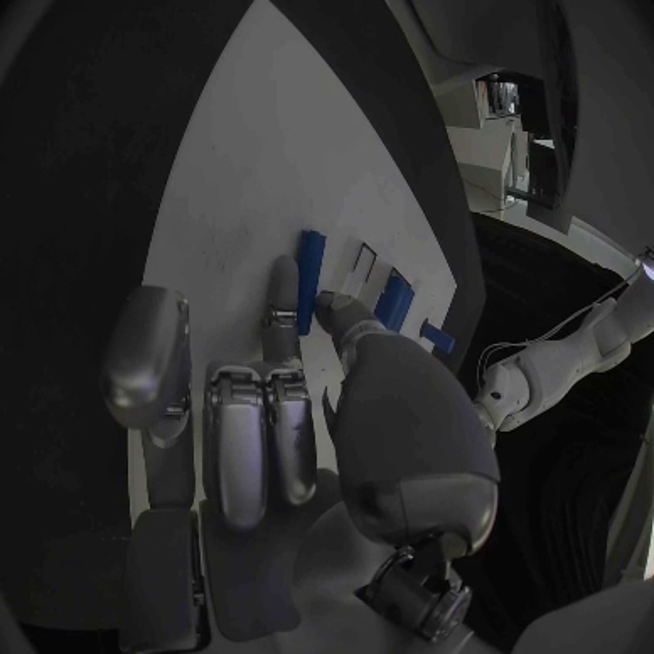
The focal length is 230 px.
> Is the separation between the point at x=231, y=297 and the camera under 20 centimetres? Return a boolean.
true
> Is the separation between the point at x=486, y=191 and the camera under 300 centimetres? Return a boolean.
true
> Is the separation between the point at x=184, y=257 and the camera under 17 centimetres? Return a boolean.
true
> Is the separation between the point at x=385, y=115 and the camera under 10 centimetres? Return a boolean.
false
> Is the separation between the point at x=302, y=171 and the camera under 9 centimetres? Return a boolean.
false
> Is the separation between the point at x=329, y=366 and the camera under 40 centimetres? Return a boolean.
true
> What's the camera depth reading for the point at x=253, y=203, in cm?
10.3 centimetres
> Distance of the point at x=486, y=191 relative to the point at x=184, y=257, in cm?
161.1 centimetres
